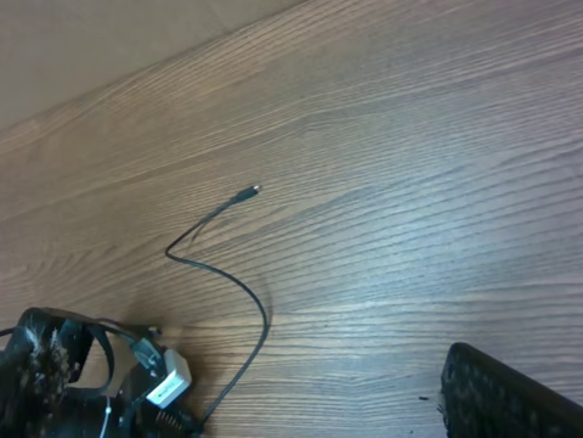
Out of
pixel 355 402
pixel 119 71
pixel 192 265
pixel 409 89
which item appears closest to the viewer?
pixel 355 402

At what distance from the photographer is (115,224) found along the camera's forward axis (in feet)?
1.779

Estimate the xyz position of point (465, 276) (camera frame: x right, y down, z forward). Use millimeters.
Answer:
(166, 55, 393)

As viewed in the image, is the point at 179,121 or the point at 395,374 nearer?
the point at 395,374

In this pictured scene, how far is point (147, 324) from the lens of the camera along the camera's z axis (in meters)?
0.500

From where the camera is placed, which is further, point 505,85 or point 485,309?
point 505,85

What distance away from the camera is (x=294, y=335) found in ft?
1.432

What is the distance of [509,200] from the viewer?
392 mm

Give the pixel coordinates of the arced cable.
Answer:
[266,315]

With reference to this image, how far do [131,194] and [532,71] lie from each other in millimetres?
494

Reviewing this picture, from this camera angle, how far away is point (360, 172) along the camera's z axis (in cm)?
44.2

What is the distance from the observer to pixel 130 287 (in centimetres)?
51.7

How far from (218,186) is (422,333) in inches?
11.30

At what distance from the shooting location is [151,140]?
545 mm

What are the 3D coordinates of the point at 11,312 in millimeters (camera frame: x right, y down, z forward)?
(-445, 148, 586)

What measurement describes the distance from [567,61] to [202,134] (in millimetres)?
402

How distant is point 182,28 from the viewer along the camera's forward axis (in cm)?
50.8

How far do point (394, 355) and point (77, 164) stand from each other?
0.522 meters
